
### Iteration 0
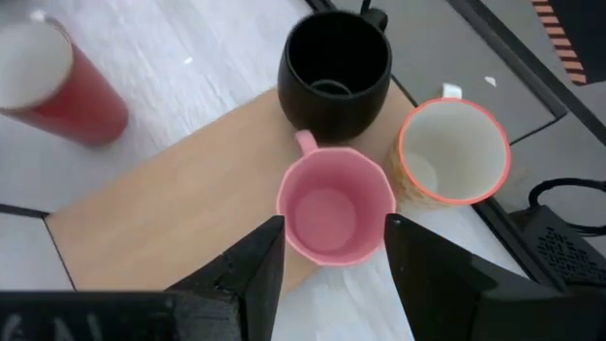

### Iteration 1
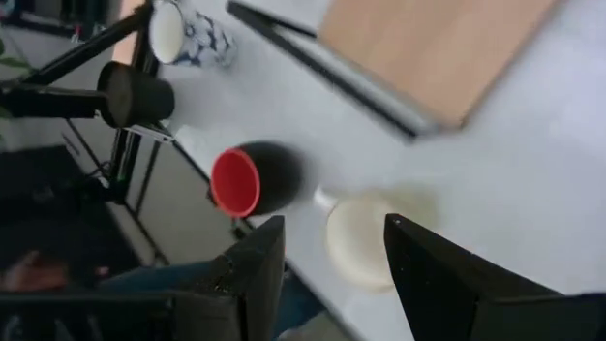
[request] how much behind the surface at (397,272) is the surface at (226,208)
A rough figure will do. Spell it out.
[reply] Thirty-one centimetres
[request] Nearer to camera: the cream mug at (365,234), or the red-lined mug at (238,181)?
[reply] The cream mug
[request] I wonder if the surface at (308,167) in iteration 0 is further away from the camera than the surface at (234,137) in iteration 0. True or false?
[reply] False
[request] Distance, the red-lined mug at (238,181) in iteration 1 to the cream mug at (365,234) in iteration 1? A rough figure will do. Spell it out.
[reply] Twenty centimetres
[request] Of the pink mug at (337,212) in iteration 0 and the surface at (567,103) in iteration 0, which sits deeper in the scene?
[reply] The surface at (567,103) in iteration 0
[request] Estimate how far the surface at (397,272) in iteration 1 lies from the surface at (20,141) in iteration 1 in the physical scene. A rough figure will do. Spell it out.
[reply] Four hundred twenty-two centimetres
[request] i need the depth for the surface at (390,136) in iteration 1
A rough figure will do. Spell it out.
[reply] Thirty-eight centimetres
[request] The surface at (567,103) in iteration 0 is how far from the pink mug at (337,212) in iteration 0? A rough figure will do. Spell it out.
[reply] One hundred sixty centimetres
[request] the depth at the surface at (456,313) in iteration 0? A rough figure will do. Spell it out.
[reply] Six centimetres
